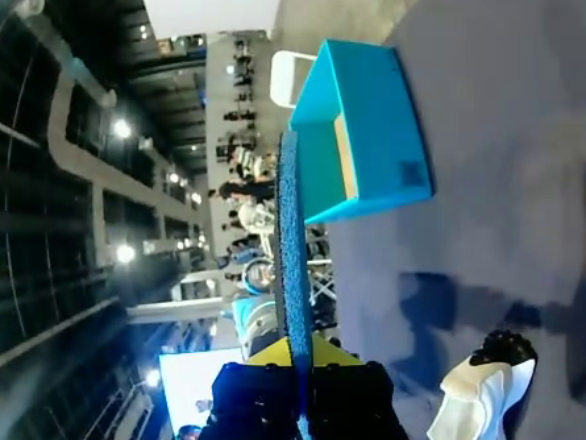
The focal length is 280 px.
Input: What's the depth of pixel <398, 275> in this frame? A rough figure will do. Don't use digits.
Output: twenty-two inches
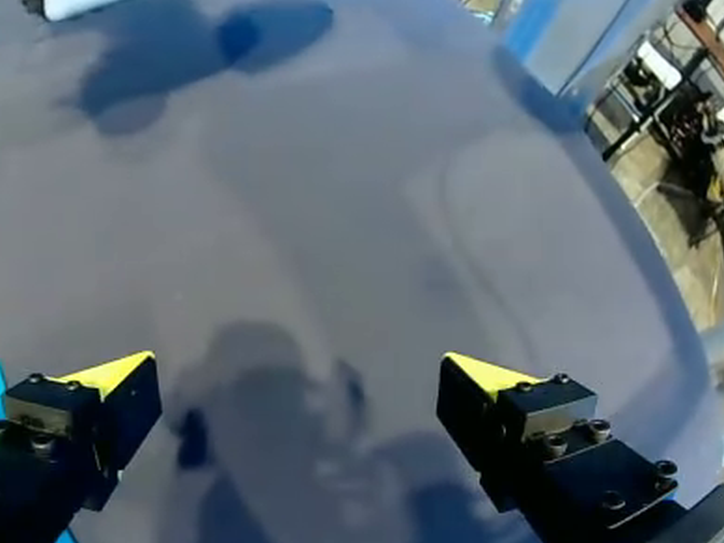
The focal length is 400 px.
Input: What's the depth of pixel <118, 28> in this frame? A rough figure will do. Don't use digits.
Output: thirteen inches
